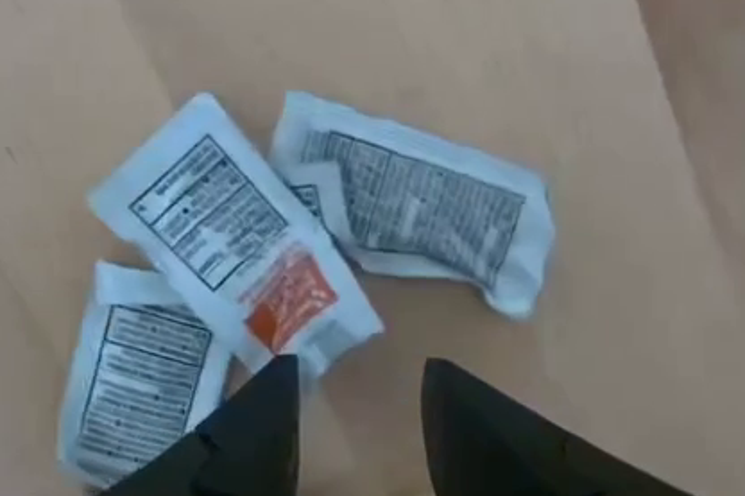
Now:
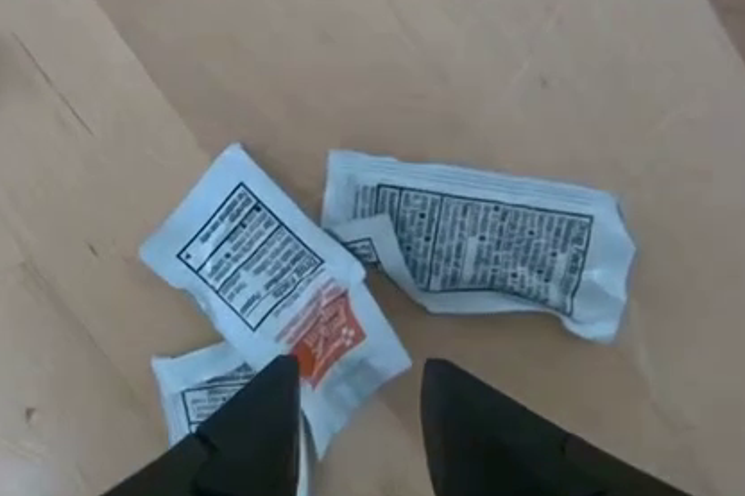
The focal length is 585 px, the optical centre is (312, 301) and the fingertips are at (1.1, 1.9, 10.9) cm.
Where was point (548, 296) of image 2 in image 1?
[475, 268]
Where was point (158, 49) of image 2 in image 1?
out of view
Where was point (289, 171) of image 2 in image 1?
[240, 102]
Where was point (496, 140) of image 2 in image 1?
[443, 106]
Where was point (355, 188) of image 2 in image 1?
[307, 132]
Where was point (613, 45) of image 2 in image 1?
[558, 40]
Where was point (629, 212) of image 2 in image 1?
[553, 197]
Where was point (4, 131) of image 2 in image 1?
out of view
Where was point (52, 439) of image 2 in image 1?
out of view
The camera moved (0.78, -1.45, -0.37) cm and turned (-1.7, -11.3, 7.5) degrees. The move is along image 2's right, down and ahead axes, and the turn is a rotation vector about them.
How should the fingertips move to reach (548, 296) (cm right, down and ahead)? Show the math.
Match in image 1: (475, 268)
Lens distortion: small
Corrected for the turn = (475, 268) rotated by (1.7, 11.3, -7.5) degrees = (601, 217)
Shift in y = 217 - 296 = -79 px
Pixels from centre = 217 - 301 = -84 px
Depth = (focal length * move down - pixels from centre * move ahead) / shift = (585 * (-1.45) - (-84) * (-0.37)) / (-79) = (-848.25 - 31.08) / (-79) = -879.33 / (-79) = 11.1 cm
Right of the camera = (x - centre x) * depth / focal length = (548 - 312) * 11.1 / 585 = 4.5 cm
Down from the camera = (y - centre y) * depth / focal length = (296 - 301) * 11.1 / 585 = -0.1 cm
From the fingertips = (right, down, depth) - fingertips = (4.5, -0.1, 11.1) - (1.1, 1.9, 10.9) = (3.4, -2.0, 0.2) cm
Would closing now pinch that exact spot? maybe
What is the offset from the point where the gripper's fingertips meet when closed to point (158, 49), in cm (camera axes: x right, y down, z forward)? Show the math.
Match in image 1: out of view, so can't triangulate
Estimated depth ~ 11.4 cm
Right of the camera = (x - centre x) * depth / focal length = (158 - 312) * 11.4 / 585 = -3.0 cm
Down from the camera = (y - centre y) * depth / focal length = (49 - 301) * 11.4 / 585 = -4.9 cm
From the fingertips = (right, down, depth) - fingertips = (-3.0, -4.9, 11.4) - (1.1, 1.9, 10.9) = (-4.1, -6.8, 0.5) cm
Would closing now pinch that exact spot? no
